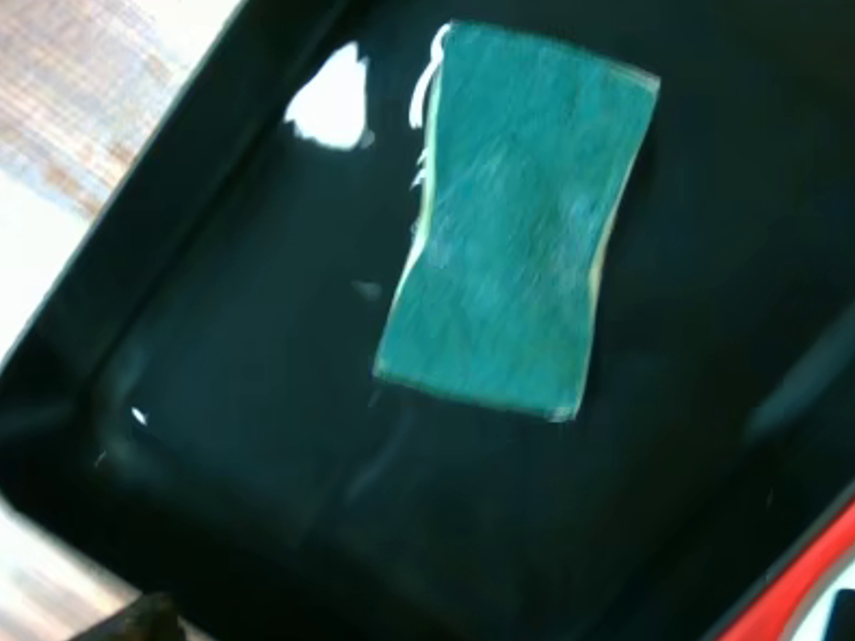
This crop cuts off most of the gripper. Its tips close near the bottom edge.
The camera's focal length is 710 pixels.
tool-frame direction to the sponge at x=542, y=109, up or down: up
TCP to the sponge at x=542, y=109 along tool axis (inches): 4.3
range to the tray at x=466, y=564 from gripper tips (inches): 5.2
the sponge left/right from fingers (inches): right: 0.3
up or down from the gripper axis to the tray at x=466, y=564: down
